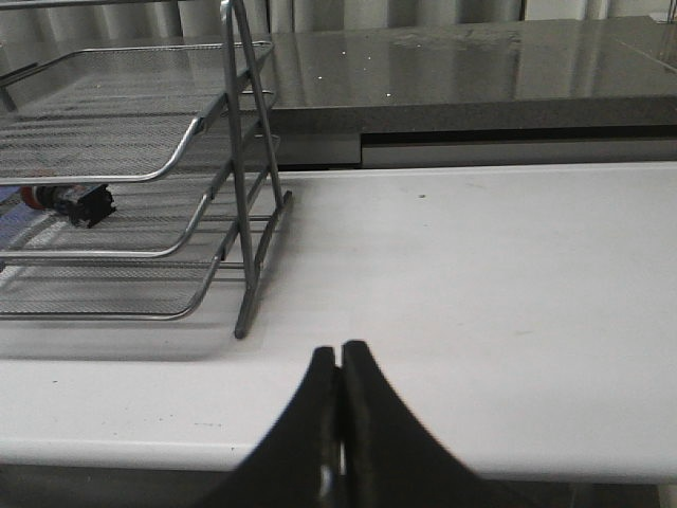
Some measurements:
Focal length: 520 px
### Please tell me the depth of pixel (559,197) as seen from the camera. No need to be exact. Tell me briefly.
Looks like 65 cm.

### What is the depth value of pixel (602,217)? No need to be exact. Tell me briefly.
Depth: 60 cm.

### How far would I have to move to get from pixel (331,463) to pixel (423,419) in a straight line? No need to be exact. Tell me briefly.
Close to 33 cm.

